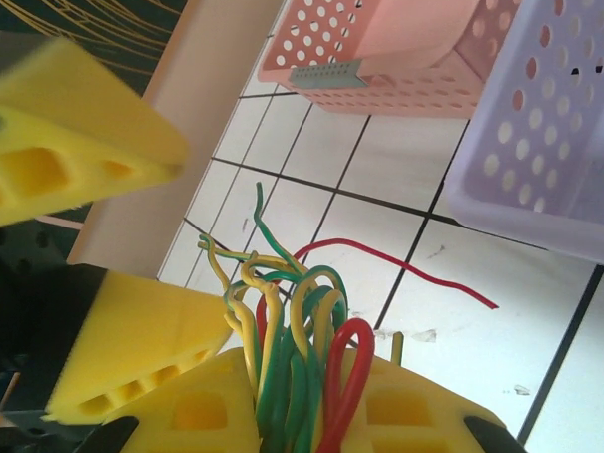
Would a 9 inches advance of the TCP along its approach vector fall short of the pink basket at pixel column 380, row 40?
Yes.

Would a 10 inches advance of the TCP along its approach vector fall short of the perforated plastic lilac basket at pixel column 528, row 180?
No.

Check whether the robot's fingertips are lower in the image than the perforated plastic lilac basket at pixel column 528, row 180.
Yes.

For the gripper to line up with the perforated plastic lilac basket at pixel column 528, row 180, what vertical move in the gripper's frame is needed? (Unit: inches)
Up 0.5 inches.

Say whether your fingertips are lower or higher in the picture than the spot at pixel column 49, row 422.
Higher.

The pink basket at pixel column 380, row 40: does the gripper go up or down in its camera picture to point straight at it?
Up.

